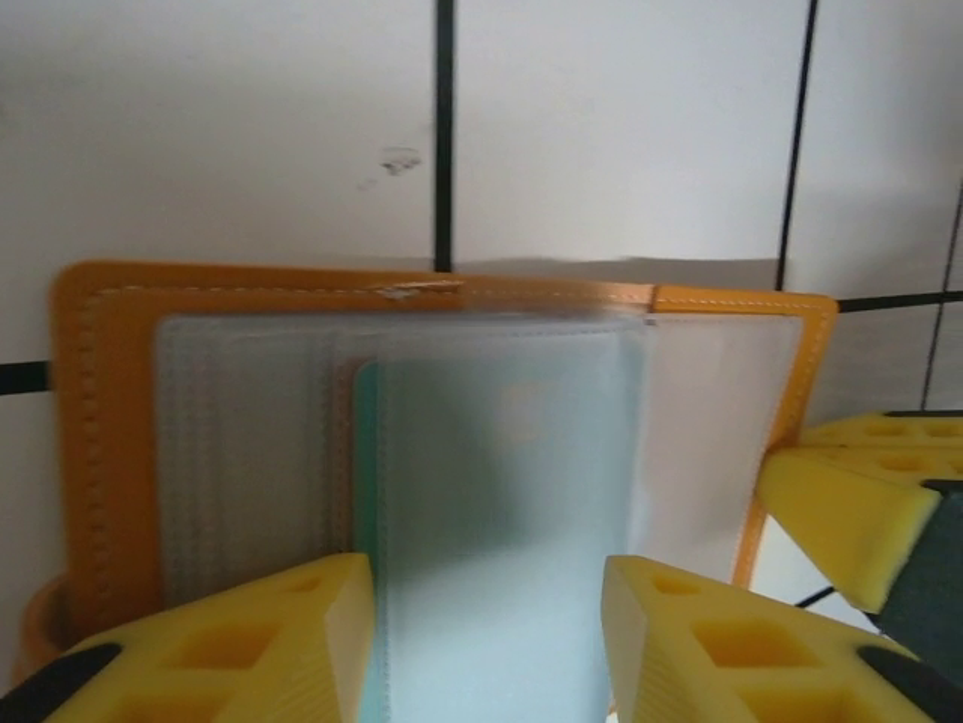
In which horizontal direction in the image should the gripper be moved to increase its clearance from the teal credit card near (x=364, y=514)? Right
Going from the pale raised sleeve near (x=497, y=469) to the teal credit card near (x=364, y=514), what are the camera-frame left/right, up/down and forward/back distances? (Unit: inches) Left: 0.8 inches, then down: 0.2 inches, then back: 0.3 inches
